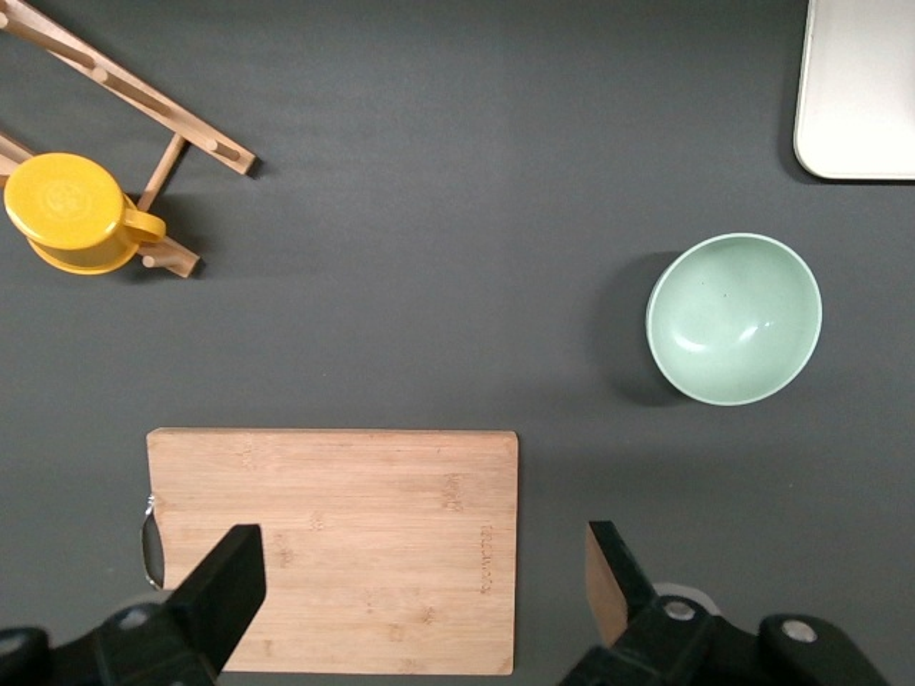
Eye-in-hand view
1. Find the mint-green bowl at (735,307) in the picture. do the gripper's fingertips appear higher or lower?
lower
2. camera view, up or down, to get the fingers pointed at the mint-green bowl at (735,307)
up
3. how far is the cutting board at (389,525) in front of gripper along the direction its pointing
0.326 metres
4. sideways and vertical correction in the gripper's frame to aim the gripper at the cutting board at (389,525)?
left: 0.055 metres, down: 0.126 metres
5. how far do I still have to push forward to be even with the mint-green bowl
0.309 metres
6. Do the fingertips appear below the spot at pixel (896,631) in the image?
no
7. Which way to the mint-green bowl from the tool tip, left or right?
right
